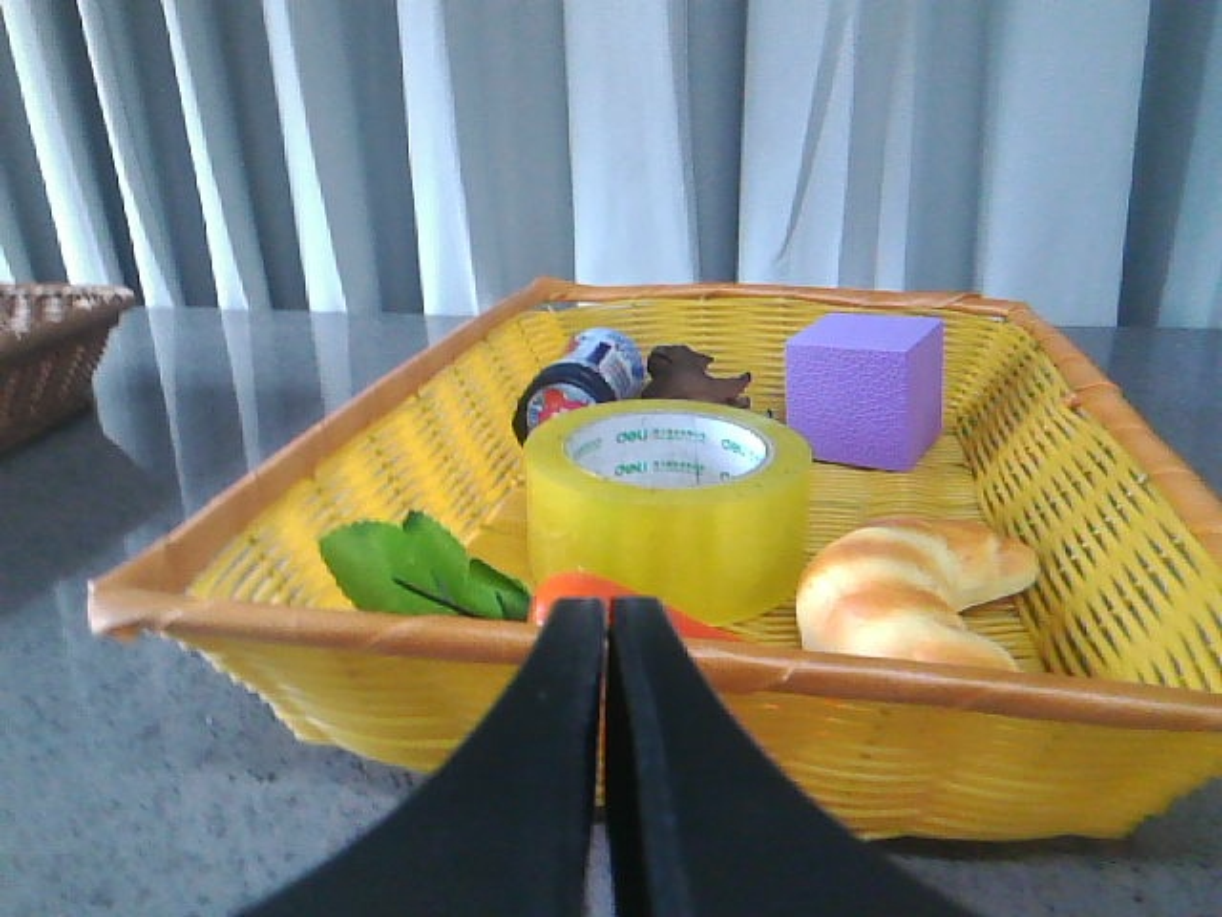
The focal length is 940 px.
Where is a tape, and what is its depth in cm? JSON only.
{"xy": [667, 499], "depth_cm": 31.1}
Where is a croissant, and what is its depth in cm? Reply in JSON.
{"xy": [915, 583], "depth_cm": 28.4}
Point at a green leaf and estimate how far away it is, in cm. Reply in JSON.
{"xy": [421, 568], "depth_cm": 28.1}
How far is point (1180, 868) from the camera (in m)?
0.24
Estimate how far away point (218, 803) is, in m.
0.27
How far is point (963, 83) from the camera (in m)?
0.67
